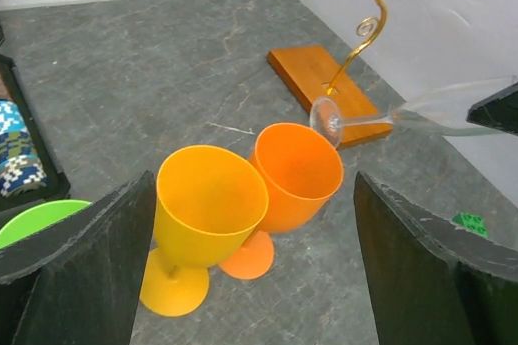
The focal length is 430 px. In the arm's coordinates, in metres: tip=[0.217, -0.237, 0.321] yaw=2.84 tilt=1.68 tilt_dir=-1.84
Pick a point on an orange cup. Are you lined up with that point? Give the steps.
Orange cup: at (296, 160)
Where the gripper would land if lowered vertically: below the image
Error right in the image: about 0.097 m
Error up in the image: about 0.186 m
Image right, in the arm's axes = (cos(yaw), sin(yaw)) = (cos(2.84), sin(2.84)) = (-0.955, 0.297)
Image up, in the arm's axes = (-sin(yaw), cos(yaw)) = (-0.297, -0.955)
Move = error right * image right + error up * image up = 0.097 * (-0.955, 0.297) + 0.186 * (-0.297, -0.955) = (-0.148, -0.149) m
Target = tip + move = (0.217, -0.237) + (-0.148, -0.149) = (0.069, -0.386) m
Length of the move = sqrt((-0.148)^2 + (-0.149)^2) = 0.210 m
Lined up (within 0.02 m)? 0.210 >= 0.02, so no
